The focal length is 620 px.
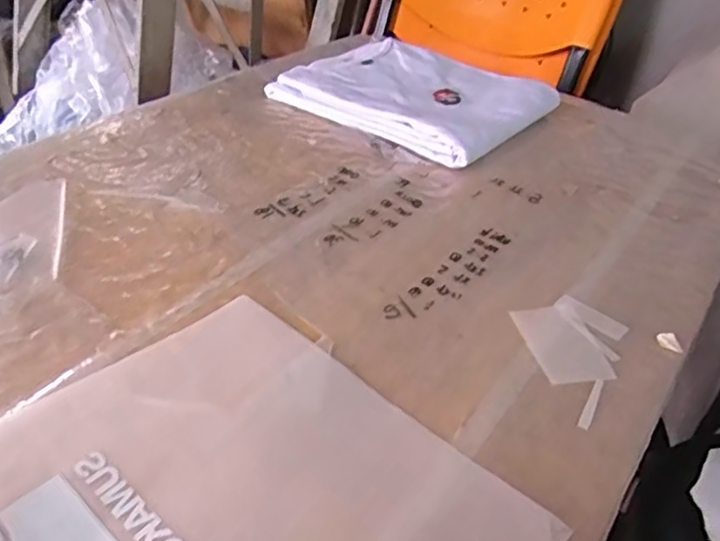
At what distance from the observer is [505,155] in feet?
2.015

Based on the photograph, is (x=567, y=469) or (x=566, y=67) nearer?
(x=567, y=469)

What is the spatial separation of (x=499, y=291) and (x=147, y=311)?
24.8 centimetres

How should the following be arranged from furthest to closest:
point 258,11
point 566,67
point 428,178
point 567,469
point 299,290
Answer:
point 258,11, point 566,67, point 428,178, point 299,290, point 567,469

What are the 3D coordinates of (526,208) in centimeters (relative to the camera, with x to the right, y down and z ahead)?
(14.8, -5.5, 55.3)

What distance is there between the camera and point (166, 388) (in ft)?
1.176

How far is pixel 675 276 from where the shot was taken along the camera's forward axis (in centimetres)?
48.4

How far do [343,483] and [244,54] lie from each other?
134.7 centimetres

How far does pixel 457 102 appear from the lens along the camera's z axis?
2.283 ft

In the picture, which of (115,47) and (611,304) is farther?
(115,47)

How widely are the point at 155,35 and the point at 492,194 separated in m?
0.845

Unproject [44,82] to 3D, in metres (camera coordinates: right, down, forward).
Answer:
(-0.676, -0.402, 1.329)

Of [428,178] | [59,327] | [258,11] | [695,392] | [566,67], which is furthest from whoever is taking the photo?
[258,11]

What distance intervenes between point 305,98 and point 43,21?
3.526 feet

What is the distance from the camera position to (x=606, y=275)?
485 millimetres

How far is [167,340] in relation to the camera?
1.272ft

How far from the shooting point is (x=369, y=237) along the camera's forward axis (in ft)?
1.634

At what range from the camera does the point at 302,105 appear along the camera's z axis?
67.8cm

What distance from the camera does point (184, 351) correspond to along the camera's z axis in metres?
0.381

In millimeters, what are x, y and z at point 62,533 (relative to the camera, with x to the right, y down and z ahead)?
(-140, 123, 292)

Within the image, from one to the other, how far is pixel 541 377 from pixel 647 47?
1270 millimetres

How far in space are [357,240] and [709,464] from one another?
555 mm

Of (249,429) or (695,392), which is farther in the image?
(695,392)
